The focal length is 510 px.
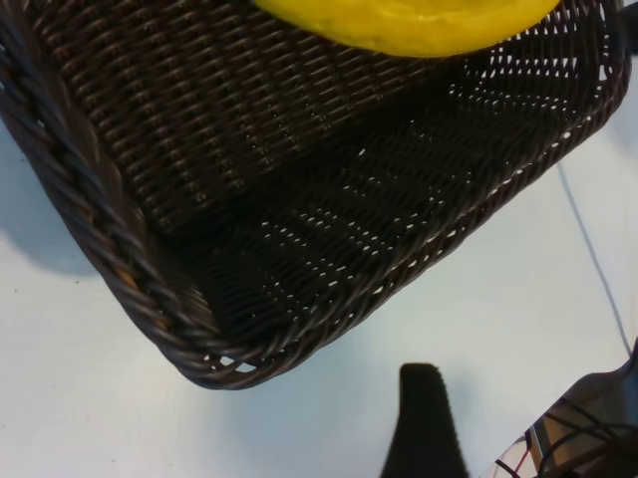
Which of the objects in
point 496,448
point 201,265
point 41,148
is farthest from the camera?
point 496,448

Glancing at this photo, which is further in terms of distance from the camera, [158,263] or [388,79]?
[388,79]

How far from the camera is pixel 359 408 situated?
346mm

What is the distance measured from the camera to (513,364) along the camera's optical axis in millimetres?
413

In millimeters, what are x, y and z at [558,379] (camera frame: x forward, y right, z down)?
(447, 201, 132)

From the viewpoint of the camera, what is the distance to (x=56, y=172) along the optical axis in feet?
0.530

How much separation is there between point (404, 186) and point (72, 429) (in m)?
0.200

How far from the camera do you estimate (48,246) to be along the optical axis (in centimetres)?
23.2

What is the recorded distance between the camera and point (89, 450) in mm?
250

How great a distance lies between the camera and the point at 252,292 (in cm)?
22.4

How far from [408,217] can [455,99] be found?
122mm

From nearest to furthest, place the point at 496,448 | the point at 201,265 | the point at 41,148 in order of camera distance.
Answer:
the point at 41,148
the point at 201,265
the point at 496,448

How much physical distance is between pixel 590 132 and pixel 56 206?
270mm

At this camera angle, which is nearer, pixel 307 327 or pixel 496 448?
pixel 307 327

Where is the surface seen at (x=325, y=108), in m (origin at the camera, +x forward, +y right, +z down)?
(0.299, 0.000, -0.069)

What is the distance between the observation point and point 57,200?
0.165 metres

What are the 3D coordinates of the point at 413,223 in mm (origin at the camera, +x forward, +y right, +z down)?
(242, 41, -2)

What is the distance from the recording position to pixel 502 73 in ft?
1.082

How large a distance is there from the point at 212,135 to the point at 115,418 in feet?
0.487

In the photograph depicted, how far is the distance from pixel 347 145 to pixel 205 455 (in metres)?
0.193

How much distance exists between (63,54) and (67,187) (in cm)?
9.3

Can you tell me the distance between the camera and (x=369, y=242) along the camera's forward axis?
9.39 inches

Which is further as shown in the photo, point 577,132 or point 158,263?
point 577,132
